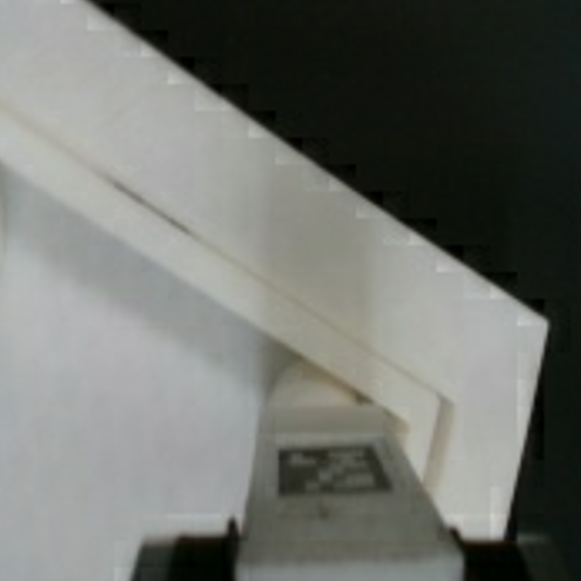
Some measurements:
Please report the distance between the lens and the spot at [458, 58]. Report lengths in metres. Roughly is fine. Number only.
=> 0.16
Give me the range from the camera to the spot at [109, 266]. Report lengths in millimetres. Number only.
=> 163
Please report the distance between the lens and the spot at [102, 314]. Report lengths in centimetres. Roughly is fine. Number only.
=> 16
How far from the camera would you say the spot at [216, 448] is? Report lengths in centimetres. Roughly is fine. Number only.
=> 17
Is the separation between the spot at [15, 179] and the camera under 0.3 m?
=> yes
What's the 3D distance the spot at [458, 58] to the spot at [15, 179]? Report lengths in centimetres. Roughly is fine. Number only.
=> 14
